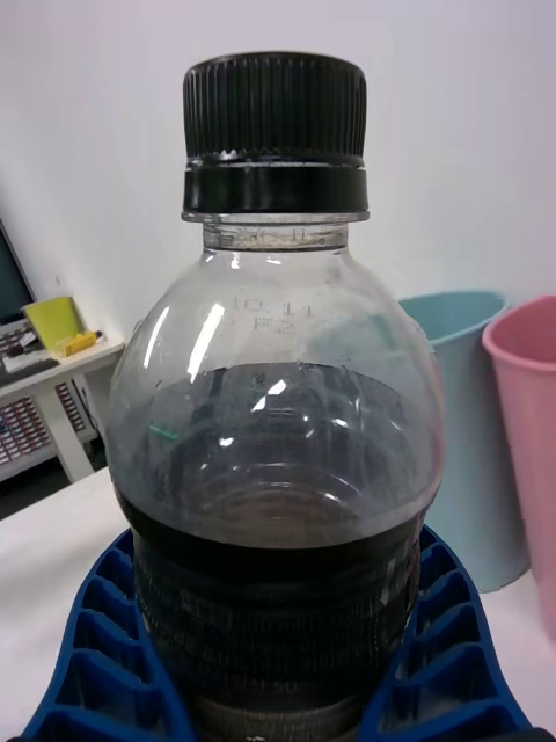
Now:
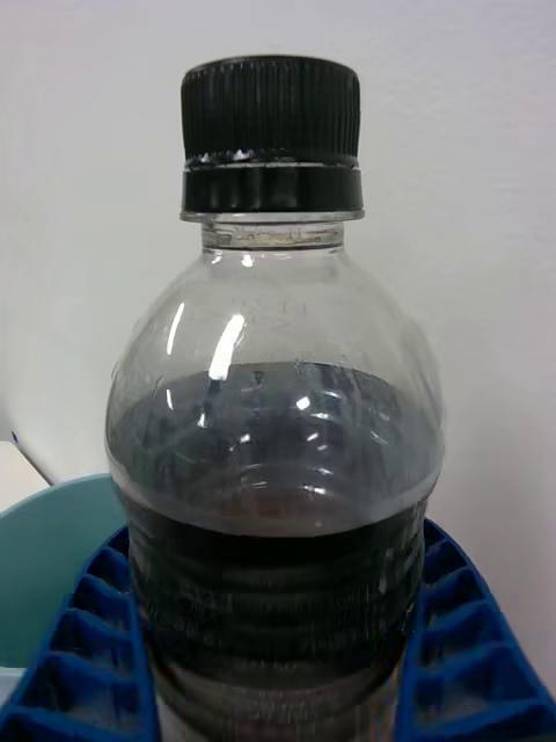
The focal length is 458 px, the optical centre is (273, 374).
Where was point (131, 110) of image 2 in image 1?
[350, 15]
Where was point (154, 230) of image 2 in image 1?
[382, 98]
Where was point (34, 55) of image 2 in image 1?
[250, 36]
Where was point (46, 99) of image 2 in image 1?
hidden
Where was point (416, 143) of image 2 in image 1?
out of view
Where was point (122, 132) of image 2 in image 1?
[342, 39]
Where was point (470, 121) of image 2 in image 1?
out of view
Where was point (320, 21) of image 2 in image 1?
out of view
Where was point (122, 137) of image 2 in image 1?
[342, 43]
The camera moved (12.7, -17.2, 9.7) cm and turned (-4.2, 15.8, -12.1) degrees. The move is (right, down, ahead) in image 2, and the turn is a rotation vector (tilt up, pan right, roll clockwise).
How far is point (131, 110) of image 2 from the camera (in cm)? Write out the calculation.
Match in image 1: (350, 15)
Lens distortion: too large to triangulate
Depth ≈ 30.7 cm
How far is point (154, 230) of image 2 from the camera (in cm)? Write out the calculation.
Match in image 1: (382, 98)
Lens distortion: small
Without the rotation = (382, 98) rotated by (4.2, -15.8, 12.1) degrees = (315, 80)
Shift in x = 315 - 154 = 161 px
Pixels from centre = 315 - 273 = 42 px
Depth = (focal length · move right - pixels from centre · move ahead) / shift = (458 · 12.7 - 42 · 9.7) / 161 = (5816.6 - 407.4) / 161 = 5409.2 / 161 = 33.6 cm
